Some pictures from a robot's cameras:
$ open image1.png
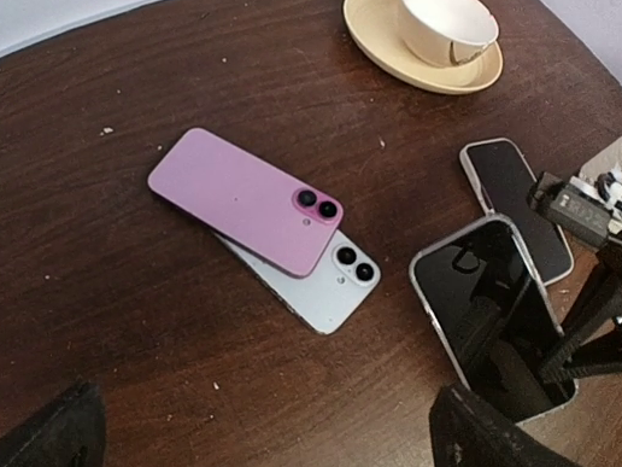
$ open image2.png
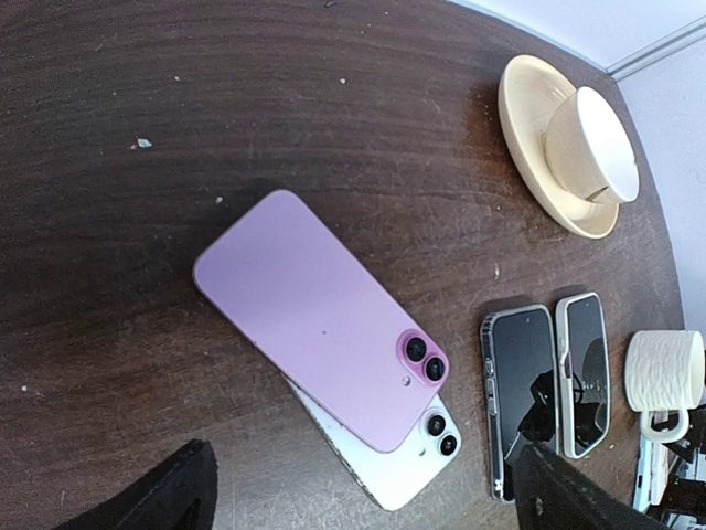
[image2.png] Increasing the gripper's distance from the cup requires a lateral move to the left.
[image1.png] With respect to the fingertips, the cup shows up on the right side of the frame.
